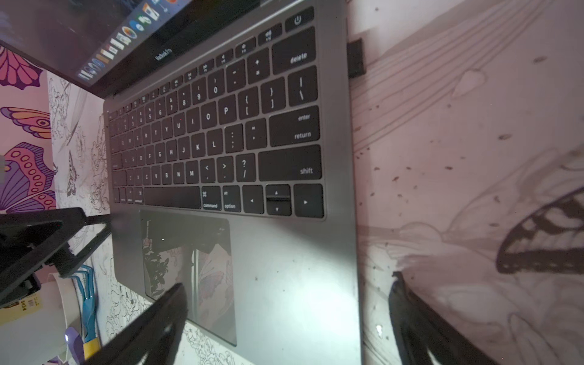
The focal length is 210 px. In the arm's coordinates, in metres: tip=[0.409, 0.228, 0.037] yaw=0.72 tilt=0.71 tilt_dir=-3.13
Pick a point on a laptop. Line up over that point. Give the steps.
Laptop: at (284, 268)
Spot straight below the gripper: (309, 276)
Offset right in the picture ~ -0.016 m
Offset up in the picture ~ 0.000 m
Picture right, in the arm's axes = (cos(yaw), sin(yaw)) = (cos(0.72), sin(0.72)) = (0.752, 0.659)
Picture up, in the arm's axes = (-sin(yaw), cos(yaw)) = (-0.659, 0.752)
Move = offset right * picture right + offset up * picture up = -0.016 * (0.752, 0.659) + 0.000 * (-0.659, 0.752) = (-0.012, -0.011) m
Goal = tip + move = (0.409, 0.228) + (-0.012, -0.011) = (0.397, 0.217) m
Length of the move = sqrt((-0.012)**2 + (-0.011)**2) = 0.016 m
Lined up to begin with (within 0.02 m)? 0.016 < 0.02, so yes
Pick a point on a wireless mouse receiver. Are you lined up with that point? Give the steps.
Wireless mouse receiver: at (355, 58)
Spot straight below the gripper: (309, 276)
Offset right in the picture ~ 0.023 m
Offset up in the picture ~ 0.105 m
Picture right, in the arm's axes = (cos(yaw), sin(yaw)) = (cos(0.72), sin(0.72)) = (0.752, 0.659)
Picture up, in the arm's axes = (-sin(yaw), cos(yaw)) = (-0.659, 0.752)
Move = offset right * picture right + offset up * picture up = 0.023 * (0.752, 0.659) + 0.105 * (-0.659, 0.752) = (-0.052, 0.094) m
Goal = tip + move = (0.409, 0.228) + (-0.052, 0.094) = (0.357, 0.322) m
Length of the move = sqrt((-0.052)**2 + 0.094**2) = 0.107 m
Lined up (within 0.02 m)? 0.107 >= 0.02, so no
